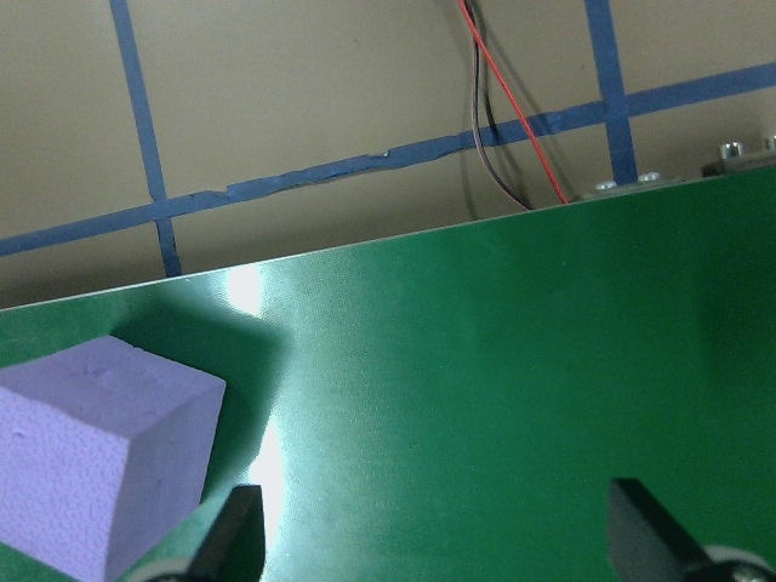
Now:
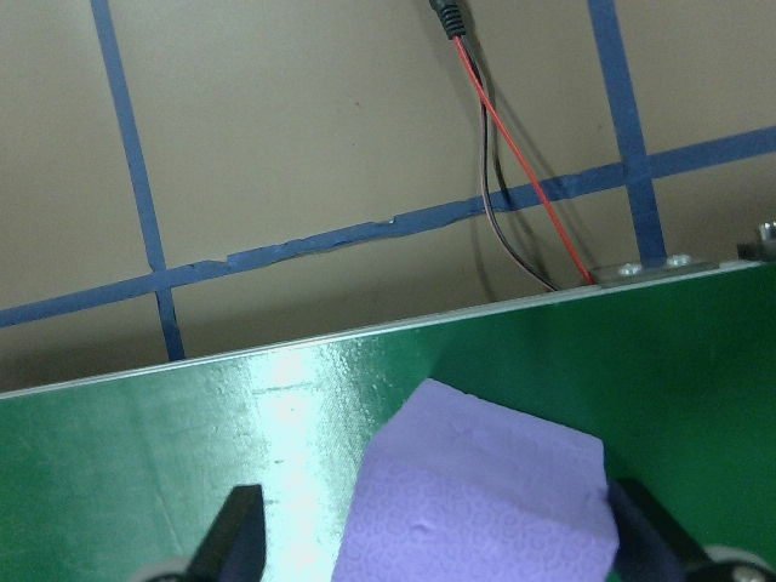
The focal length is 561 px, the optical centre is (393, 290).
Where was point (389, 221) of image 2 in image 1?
[383, 154]
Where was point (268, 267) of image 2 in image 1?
[266, 197]
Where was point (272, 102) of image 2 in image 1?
[273, 37]
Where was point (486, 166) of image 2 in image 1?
[477, 103]
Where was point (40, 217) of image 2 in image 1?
[41, 147]
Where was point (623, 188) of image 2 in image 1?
[603, 125]
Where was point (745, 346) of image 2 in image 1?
[705, 251]
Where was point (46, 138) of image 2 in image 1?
[48, 69]
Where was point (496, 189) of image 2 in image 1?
[485, 125]
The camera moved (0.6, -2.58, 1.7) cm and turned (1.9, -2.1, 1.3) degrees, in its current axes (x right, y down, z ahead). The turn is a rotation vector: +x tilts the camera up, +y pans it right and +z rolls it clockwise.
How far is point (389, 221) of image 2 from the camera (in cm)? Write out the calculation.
In image 1: (383, 154)
Lens distortion: small
With the camera's turn undone = (383, 154) rotated by (-1.9, 2.1, -1.3) degrees = (401, 174)
Disparity in y = 174 - 221 = -47 px
Pixels from centre = 174 - 290 = -116 px
Depth = (focal length * move down - pixels from centre * move ahead) / disparity = (561 * (-2.58) - (-116) * 1.7) / (-47) = (-1447.38 - (-197.2)) / (-47) = -1250.18 / (-47) = 26.6 cm
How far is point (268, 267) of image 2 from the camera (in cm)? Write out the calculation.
In image 1: (266, 197)
Lens distortion: small
With the camera's turn undone = (266, 197) rotated by (-1.9, 2.1, -1.3) degrees = (286, 219)
Disparity in y = 219 - 267 = -48 px
Pixels from centre = 219 - 290 = -71 px
Depth = (focal length * move down - pixels from centre * move ahead) / disparity = (561 * (-2.58) - (-71) * 1.7) / (-48) = (-1447.38 - (-120.7)) / (-48) = -1326.68 / (-48) = 27.6 cm
